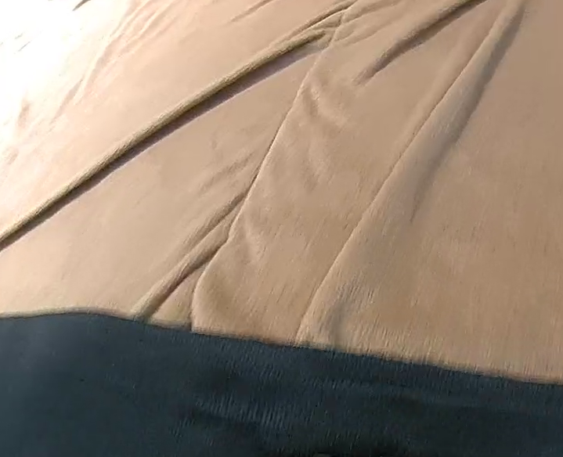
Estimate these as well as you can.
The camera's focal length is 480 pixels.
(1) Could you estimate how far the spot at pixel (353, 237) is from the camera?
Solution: approximately 7.1 in
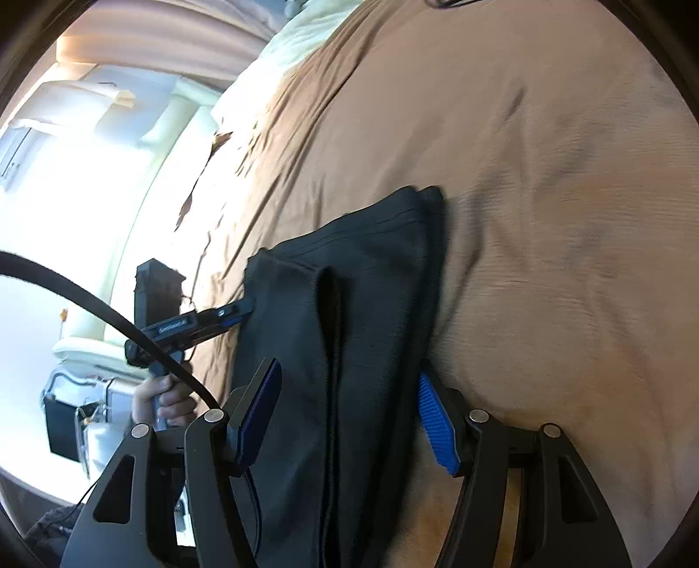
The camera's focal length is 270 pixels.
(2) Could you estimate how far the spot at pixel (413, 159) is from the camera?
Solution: approximately 5.8 in
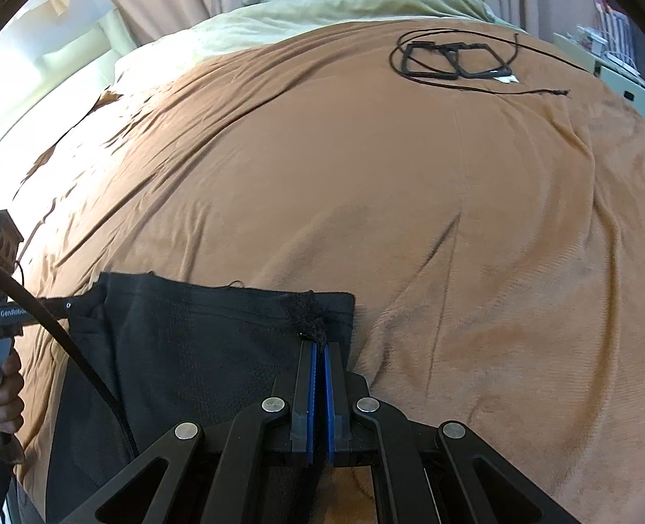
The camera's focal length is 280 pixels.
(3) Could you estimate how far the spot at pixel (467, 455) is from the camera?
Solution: approximately 2.1 in
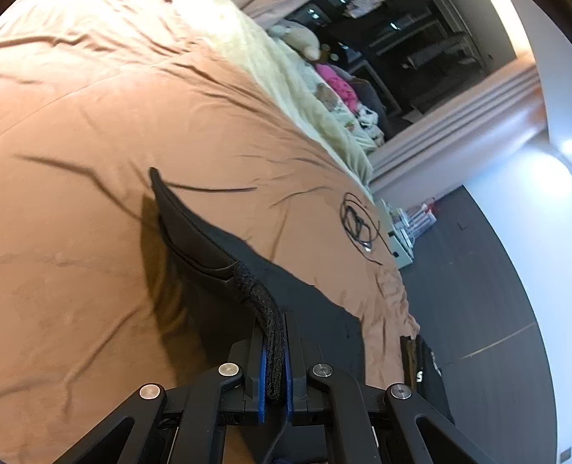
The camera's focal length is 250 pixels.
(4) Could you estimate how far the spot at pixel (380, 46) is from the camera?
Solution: approximately 68.4 in
